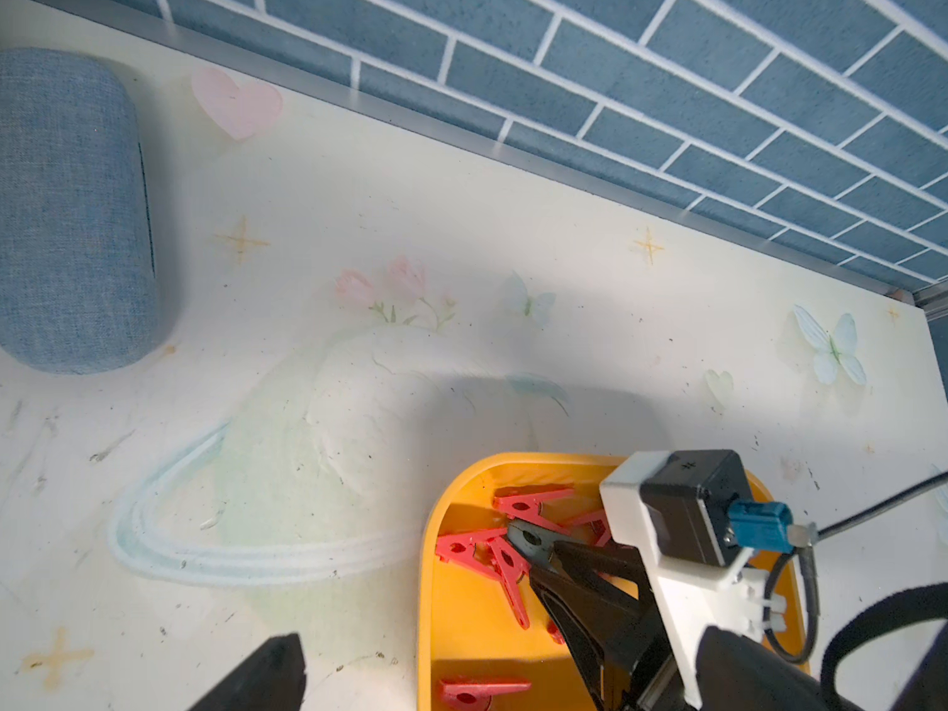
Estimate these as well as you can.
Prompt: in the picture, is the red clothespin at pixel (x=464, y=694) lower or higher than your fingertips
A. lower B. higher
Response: A.

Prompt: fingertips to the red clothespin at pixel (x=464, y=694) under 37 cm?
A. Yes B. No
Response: A.

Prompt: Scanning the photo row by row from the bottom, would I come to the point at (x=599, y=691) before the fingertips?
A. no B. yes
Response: B.

